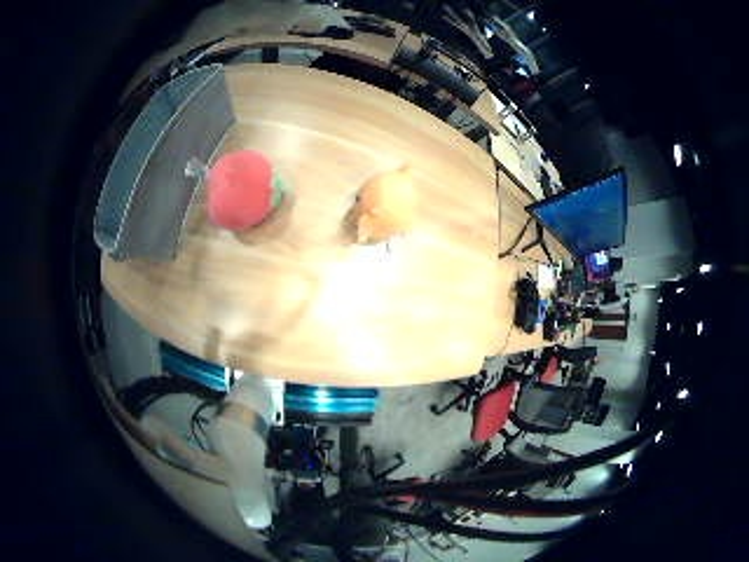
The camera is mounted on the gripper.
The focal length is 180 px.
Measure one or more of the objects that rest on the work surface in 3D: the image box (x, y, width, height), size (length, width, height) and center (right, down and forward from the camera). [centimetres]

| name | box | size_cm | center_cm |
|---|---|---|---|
| orange plush toy | [356, 166, 61, 78] | [9.8, 8.0, 11.9] | [0.2, -11.2, 27.1] |

